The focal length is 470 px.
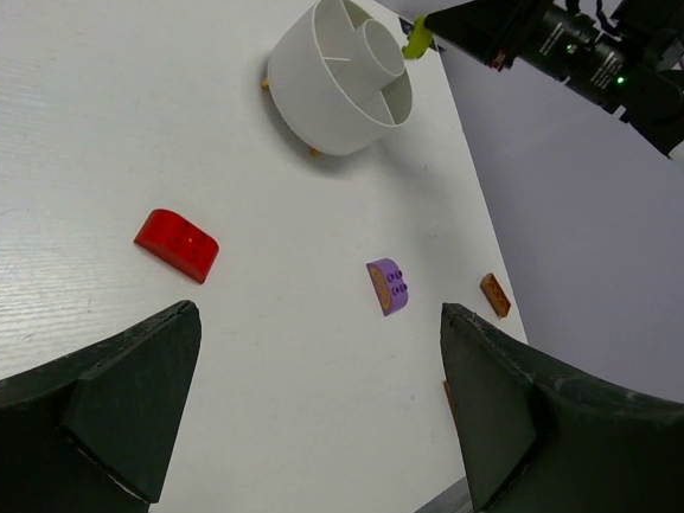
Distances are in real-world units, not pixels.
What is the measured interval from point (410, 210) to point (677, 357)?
44.9 cm

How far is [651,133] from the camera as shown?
1.393 ft

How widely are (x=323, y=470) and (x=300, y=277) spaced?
0.581 ft

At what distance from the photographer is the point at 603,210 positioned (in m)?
0.735

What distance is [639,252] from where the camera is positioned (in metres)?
0.704

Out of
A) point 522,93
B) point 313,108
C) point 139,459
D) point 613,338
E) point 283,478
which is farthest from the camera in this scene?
point 522,93

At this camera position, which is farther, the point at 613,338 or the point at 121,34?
the point at 613,338

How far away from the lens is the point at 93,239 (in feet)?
1.076

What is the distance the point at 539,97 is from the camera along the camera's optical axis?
79.7 centimetres

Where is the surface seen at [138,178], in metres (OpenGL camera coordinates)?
(-0.162, 0.062, -0.366)

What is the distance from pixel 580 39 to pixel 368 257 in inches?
11.71

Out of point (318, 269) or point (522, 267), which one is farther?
point (522, 267)

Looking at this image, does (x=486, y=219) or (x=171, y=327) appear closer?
(x=171, y=327)

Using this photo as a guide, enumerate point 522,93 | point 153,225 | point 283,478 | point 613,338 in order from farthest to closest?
point 522,93
point 613,338
point 283,478
point 153,225

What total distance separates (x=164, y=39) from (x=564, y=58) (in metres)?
0.377

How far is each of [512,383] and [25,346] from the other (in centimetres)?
30.0

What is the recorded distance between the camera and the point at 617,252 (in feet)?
2.374

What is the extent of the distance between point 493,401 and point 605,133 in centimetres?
77.4

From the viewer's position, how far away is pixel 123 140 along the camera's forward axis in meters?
0.367

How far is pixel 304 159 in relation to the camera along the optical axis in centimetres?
51.0

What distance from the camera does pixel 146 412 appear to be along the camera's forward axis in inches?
4.23

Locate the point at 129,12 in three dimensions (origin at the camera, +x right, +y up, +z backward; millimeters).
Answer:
(-187, 216, -406)

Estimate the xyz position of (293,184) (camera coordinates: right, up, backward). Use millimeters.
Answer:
(-51, 76, -488)
